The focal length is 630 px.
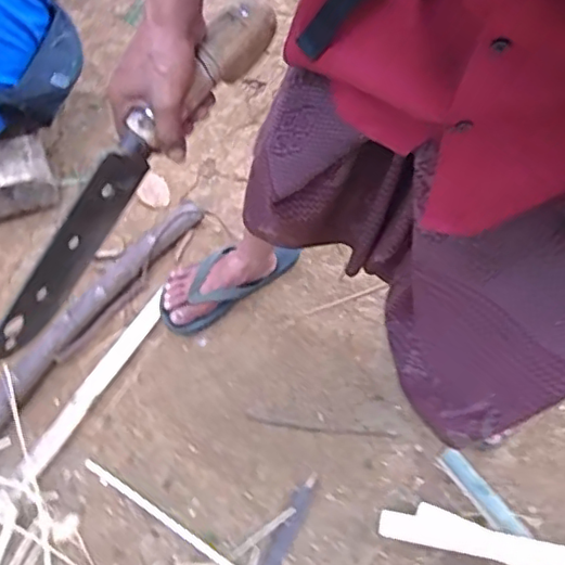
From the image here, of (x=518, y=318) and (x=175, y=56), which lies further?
(x=518, y=318)

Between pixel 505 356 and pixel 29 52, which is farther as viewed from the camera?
pixel 29 52

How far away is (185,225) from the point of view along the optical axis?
112.6 cm

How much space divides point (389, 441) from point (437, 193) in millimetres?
566

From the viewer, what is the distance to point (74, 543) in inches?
36.14

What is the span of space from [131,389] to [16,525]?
0.244m

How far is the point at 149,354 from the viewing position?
1.056 meters

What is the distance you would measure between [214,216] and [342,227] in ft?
1.194

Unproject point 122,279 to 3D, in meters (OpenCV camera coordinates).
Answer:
(-0.281, -0.008, 1.092)

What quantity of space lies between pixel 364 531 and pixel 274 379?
0.837 ft

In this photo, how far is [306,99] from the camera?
60.1cm

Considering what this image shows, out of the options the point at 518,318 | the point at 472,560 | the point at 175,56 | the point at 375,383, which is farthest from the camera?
the point at 375,383

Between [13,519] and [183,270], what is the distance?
446 mm

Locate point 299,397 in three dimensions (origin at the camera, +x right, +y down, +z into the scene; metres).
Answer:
(0.026, 0.180, 1.040)

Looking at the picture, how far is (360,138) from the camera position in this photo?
0.578 meters

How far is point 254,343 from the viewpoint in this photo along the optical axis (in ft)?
3.547

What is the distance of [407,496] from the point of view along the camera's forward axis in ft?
3.212

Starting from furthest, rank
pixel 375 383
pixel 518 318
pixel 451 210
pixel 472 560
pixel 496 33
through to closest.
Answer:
pixel 375 383 → pixel 472 560 → pixel 518 318 → pixel 451 210 → pixel 496 33

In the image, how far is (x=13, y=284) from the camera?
1.095 metres

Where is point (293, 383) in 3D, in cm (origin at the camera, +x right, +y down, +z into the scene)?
(1.6, 15.9, 104.9)

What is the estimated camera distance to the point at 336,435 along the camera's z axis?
1019 mm

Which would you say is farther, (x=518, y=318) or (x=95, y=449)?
(x=95, y=449)

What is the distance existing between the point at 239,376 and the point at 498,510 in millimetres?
422
